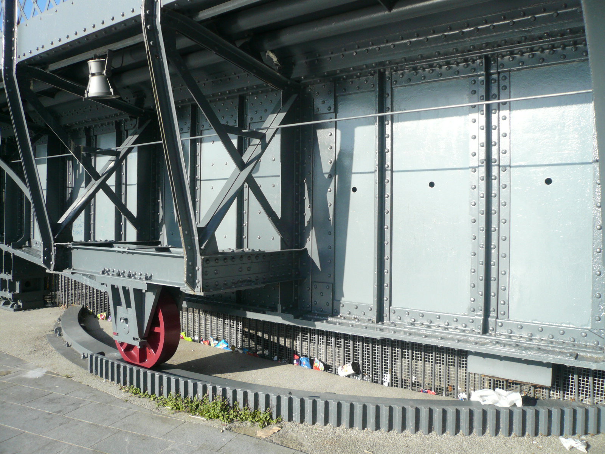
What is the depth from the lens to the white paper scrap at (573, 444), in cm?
341.2
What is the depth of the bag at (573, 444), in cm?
341.2
